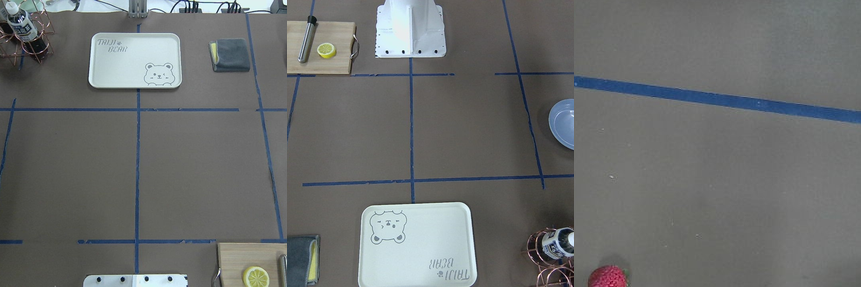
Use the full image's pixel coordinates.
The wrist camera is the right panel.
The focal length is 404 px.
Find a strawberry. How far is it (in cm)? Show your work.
Pixel: (608, 283)
Opposite edges: (587, 284), (627, 284)
Span in the image = 627 − 587 = 40 px
Actual span ≈ 3.1 cm
Depth = focal length × actual span / span in the image = 404 × 3.1 / 40 = 31.3 cm
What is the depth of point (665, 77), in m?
0.351
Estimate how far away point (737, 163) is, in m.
0.343
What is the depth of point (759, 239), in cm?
34.0
